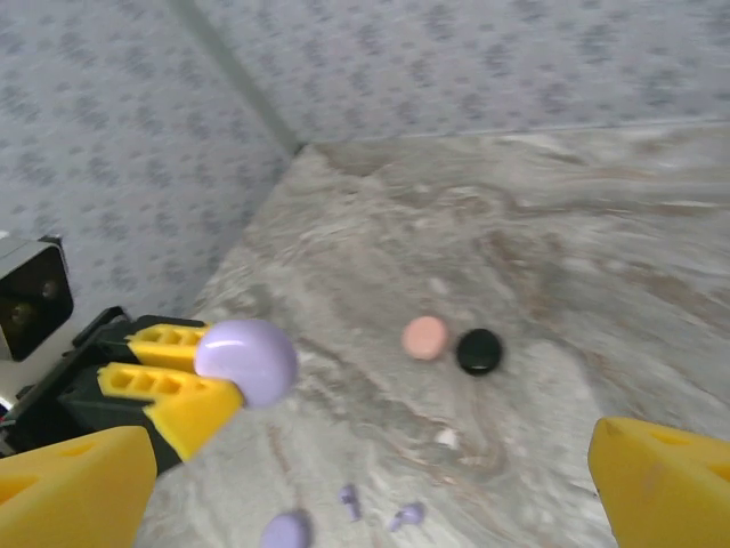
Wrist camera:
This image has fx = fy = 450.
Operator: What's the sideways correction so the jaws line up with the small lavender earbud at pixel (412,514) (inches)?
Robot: right 1.6 in
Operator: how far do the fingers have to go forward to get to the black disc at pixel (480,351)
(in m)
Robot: 0.290 m
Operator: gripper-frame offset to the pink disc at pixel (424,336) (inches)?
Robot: right 2.5 in, down 7.5 in, forward 13.1 in
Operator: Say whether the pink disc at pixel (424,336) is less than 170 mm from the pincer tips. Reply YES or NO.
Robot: NO
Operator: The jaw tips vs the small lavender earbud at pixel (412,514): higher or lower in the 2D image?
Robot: higher
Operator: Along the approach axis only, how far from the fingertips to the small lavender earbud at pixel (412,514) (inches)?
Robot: 7.6 in
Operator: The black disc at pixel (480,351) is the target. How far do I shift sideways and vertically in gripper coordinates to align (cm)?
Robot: right 11.1 cm, down 18.0 cm
